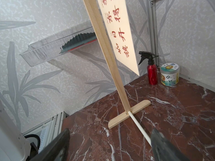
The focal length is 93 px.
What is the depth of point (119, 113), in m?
0.460
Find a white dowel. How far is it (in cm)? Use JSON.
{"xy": [139, 126], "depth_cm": 35.8}
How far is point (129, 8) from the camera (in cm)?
50.5
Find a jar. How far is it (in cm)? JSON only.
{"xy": [169, 74], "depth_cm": 45.2}
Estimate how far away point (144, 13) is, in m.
0.537
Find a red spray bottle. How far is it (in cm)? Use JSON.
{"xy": [152, 72], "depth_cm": 49.3}
